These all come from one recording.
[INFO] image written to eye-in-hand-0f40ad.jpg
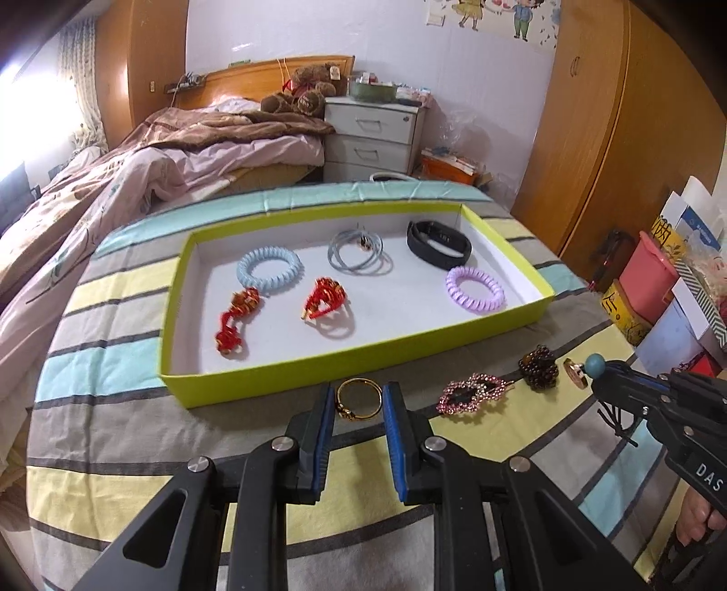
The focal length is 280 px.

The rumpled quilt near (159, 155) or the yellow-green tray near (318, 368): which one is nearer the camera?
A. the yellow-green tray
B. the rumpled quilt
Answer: A. the yellow-green tray
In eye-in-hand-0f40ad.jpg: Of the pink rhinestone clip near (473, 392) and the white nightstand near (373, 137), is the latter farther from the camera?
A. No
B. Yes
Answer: B. Yes
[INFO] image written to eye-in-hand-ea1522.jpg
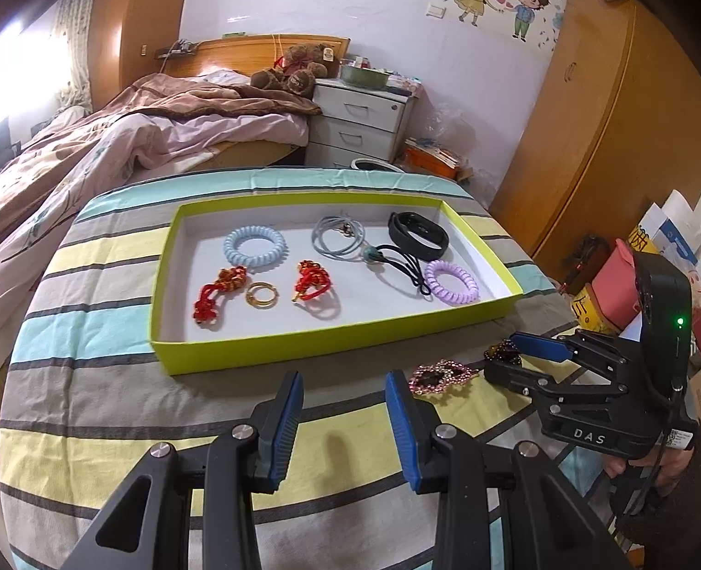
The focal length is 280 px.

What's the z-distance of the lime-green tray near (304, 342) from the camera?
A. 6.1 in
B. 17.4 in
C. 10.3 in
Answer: A. 6.1 in
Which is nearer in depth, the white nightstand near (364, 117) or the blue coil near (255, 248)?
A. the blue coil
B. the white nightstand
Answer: A. the blue coil
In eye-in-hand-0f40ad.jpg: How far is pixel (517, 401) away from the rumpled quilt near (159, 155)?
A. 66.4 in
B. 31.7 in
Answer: B. 31.7 in
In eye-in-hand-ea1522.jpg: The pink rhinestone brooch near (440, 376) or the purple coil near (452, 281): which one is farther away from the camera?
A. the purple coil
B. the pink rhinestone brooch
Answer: A. the purple coil
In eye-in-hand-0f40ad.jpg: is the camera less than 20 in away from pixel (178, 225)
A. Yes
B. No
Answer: A. Yes
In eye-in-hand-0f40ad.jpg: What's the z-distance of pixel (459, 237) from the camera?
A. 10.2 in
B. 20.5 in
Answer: A. 10.2 in
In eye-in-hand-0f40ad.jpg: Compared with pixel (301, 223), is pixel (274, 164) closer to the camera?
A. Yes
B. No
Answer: B. No
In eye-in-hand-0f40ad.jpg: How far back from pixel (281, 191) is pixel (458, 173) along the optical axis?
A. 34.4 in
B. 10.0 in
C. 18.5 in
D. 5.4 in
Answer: A. 34.4 in
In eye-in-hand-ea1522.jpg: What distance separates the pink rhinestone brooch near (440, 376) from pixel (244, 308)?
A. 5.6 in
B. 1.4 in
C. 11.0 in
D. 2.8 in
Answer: A. 5.6 in
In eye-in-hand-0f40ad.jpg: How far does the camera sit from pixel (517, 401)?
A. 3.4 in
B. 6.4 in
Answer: B. 6.4 in
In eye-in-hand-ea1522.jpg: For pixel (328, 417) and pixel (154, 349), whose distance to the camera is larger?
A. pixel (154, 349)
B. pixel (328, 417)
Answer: B. pixel (328, 417)
